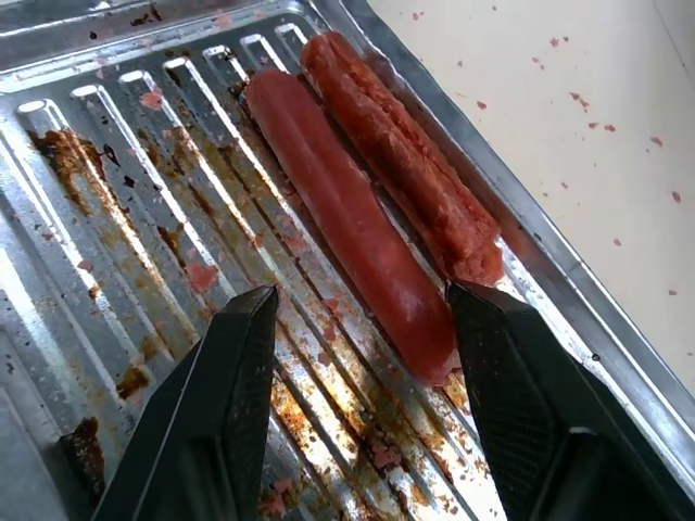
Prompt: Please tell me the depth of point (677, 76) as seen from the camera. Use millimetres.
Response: 181mm

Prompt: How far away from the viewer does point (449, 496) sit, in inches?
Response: 4.0in

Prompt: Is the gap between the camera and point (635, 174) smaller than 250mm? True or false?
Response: True

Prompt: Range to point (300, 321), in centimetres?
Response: 10.6cm

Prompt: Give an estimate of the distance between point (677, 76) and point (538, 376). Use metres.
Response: 0.191m

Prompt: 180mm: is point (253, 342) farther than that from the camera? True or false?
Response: False

